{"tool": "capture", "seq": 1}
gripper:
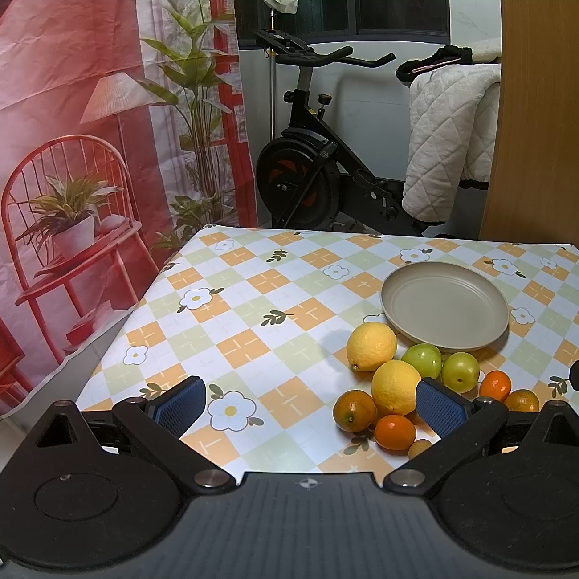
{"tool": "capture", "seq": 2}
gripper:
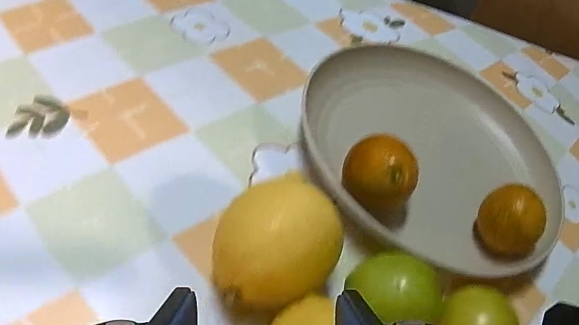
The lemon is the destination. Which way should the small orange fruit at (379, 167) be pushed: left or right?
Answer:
left
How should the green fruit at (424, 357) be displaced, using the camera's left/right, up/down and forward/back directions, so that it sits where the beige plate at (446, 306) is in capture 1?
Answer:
right 7.5 cm; up 5.5 cm; forward 11.2 cm
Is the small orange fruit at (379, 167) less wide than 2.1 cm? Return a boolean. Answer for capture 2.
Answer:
false
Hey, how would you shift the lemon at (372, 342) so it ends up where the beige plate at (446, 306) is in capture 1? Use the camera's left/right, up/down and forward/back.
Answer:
right 13.4 cm; up 3.9 cm; forward 10.2 cm
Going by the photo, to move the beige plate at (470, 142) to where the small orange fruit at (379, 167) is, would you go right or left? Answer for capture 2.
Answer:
left
